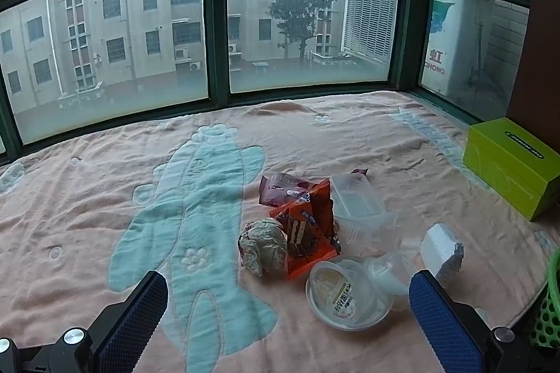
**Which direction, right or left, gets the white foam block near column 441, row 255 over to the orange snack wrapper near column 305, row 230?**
left

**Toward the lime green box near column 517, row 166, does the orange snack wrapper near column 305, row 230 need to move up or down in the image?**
up

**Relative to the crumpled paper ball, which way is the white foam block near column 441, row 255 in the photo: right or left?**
right

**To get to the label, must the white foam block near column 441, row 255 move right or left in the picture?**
left

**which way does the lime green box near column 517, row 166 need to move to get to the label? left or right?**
left

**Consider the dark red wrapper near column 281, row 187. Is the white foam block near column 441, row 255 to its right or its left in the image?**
right

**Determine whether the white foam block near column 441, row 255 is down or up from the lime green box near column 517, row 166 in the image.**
down

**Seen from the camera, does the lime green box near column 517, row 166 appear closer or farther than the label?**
farther

